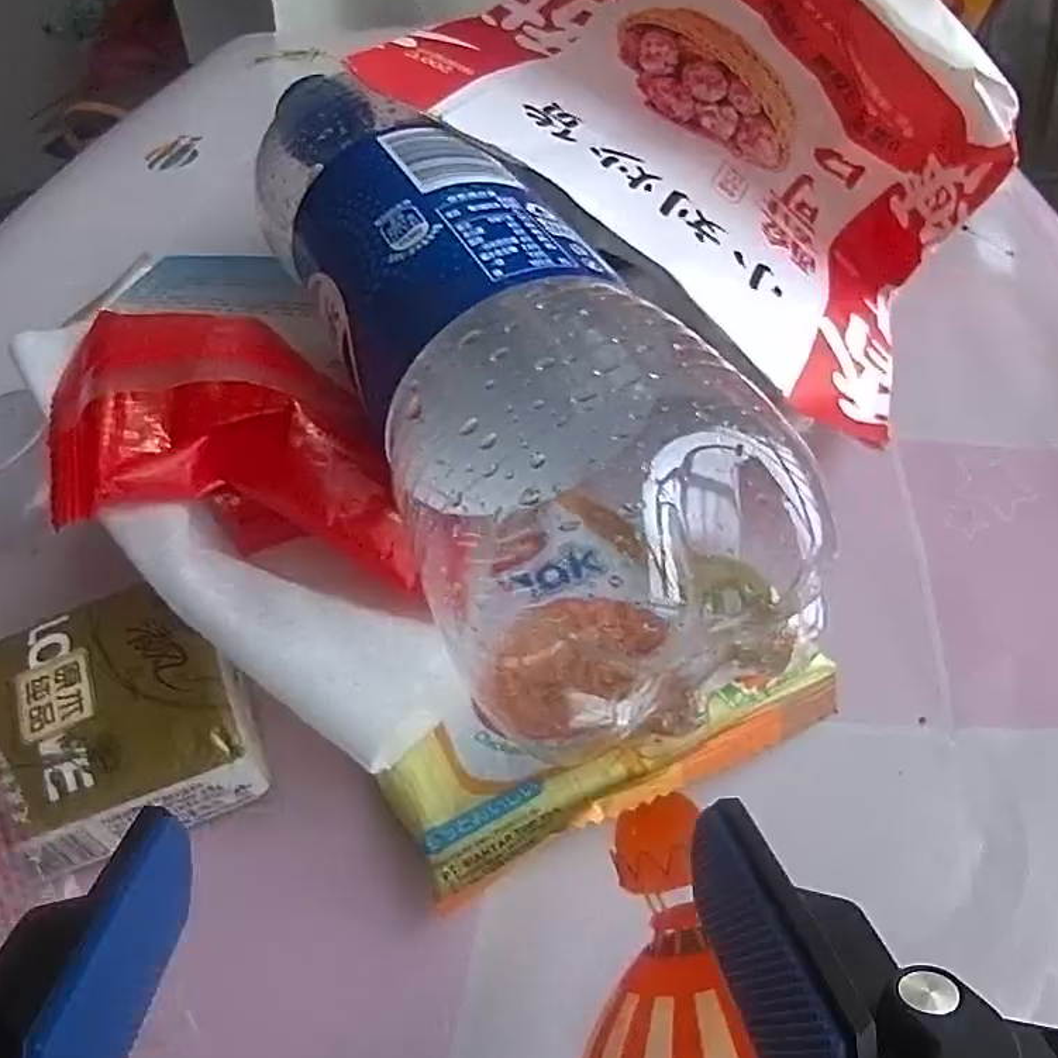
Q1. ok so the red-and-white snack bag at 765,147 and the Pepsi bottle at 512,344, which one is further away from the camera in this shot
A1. The red-and-white snack bag.

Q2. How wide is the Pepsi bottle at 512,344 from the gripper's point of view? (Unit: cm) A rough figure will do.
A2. 6 cm.

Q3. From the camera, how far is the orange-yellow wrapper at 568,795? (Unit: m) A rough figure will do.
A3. 0.16 m.

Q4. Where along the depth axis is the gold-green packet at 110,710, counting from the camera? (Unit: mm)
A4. 166 mm.

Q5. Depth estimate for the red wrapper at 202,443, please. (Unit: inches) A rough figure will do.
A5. 7 in.

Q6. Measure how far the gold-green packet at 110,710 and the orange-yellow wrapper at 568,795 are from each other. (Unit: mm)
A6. 93 mm.

